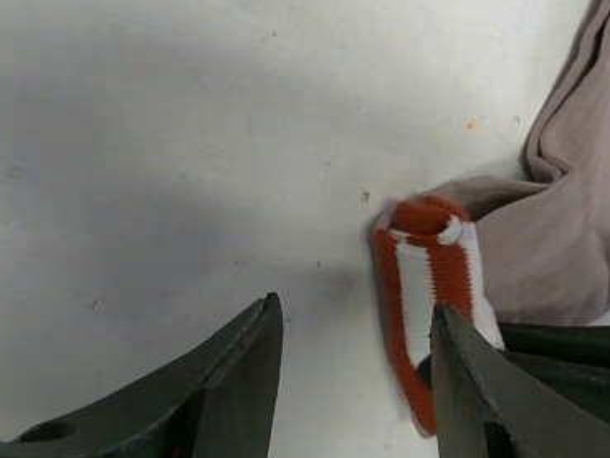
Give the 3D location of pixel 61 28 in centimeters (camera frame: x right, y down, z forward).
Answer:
(-4.6, -3.8, 12.9)

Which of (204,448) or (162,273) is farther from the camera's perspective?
(162,273)

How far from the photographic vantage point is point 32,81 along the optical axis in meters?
0.129

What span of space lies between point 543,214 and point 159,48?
14.1cm

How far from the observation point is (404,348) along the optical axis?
192 millimetres

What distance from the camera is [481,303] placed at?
0.603 ft

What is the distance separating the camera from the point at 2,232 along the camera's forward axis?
0.134 metres

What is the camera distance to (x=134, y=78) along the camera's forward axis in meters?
0.138

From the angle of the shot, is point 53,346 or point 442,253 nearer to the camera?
point 53,346

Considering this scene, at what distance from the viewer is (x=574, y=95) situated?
8.60 inches

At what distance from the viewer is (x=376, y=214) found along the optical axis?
0.611 ft

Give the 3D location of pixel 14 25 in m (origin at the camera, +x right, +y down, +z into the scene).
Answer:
(-0.052, -0.037, 0.124)

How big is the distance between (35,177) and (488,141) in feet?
0.434

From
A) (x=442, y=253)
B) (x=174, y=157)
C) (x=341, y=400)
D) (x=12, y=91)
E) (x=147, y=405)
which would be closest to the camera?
(x=147, y=405)

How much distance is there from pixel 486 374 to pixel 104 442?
2.16 inches

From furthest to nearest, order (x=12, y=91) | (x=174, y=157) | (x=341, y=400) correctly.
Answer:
(x=341, y=400) → (x=174, y=157) → (x=12, y=91)

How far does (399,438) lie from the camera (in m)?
0.223

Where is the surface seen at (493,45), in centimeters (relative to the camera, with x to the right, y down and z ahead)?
(5.7, -5.6, 19.1)

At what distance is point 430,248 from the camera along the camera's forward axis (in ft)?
0.571

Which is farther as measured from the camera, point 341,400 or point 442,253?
point 341,400

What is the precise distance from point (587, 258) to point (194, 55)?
17.7 centimetres

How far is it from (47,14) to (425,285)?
112 mm

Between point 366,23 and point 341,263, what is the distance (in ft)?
0.214
